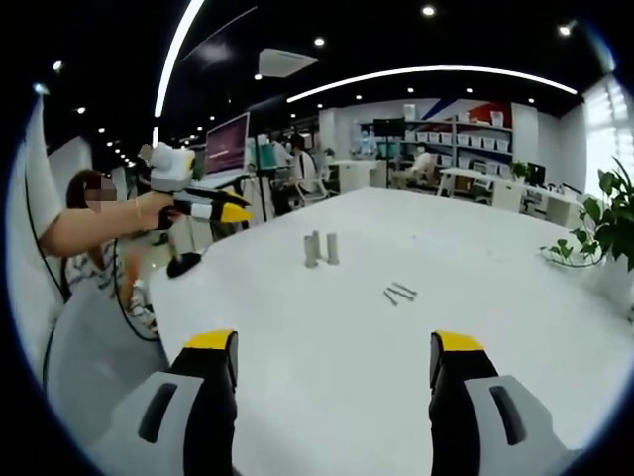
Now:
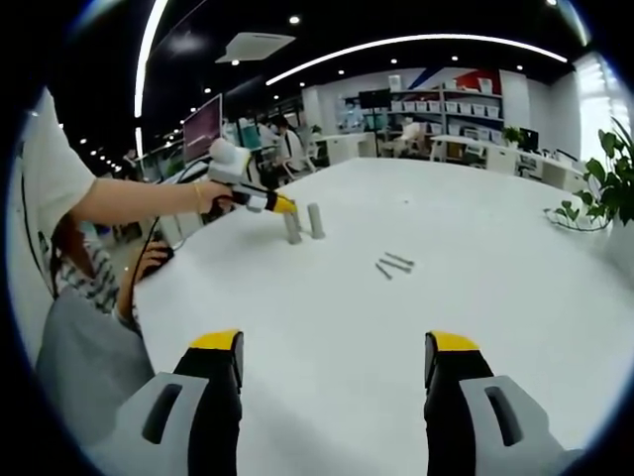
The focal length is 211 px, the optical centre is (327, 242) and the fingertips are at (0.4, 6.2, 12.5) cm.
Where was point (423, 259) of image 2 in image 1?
[425, 289]
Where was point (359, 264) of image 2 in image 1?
[367, 291]
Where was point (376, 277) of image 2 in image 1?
[383, 304]
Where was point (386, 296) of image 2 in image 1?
[391, 322]
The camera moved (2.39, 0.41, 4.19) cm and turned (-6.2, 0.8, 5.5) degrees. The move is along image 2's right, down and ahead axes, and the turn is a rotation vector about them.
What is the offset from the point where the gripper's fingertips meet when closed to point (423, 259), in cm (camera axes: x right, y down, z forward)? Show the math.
In image 1: (425, 289)
Lens distortion: small
Without the rotation = (425, 289) rotated by (6.2, -0.8, -5.5) degrees = (423, 256)
Disparity in y = 256 - 259 = -3 px, too small to triangulate
Depth ≈ 29.3 cm
Right of the camera ≈ 14.5 cm
Down from the camera ≈ 2.6 cm
From the fingertips = (right, down, depth) - fingertips = (14.5, 2.6, 29.3) - (0.4, 6.2, 12.5) = (14.1, -3.6, 16.8) cm
Would closing now pinch that exact spot? no
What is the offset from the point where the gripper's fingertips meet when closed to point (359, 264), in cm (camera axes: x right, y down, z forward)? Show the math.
In image 1: (367, 291)
Lens distortion: small
Without the rotation = (367, 291) rotated by (6.2, -0.8, -5.5) degrees = (367, 264)
Disparity in x = 367 - 359 = 8 px, too small to triangulate
Depth ≈ 30.9 cm
Right of the camera = (x - centre x) * depth / focal length = (359 - 327) * 30.9 / 211 = 4.7 cm
Down from the camera = (y - centre y) * depth / focal length = (264 - 242) * 30.9 / 211 = 3.2 cm
From the fingertips = (right, down, depth) - fingertips = (4.7, 3.2, 30.9) - (0.4, 6.2, 12.5) = (4.3, -3.0, 18.4) cm
Would closing now pinch that exact spot? no
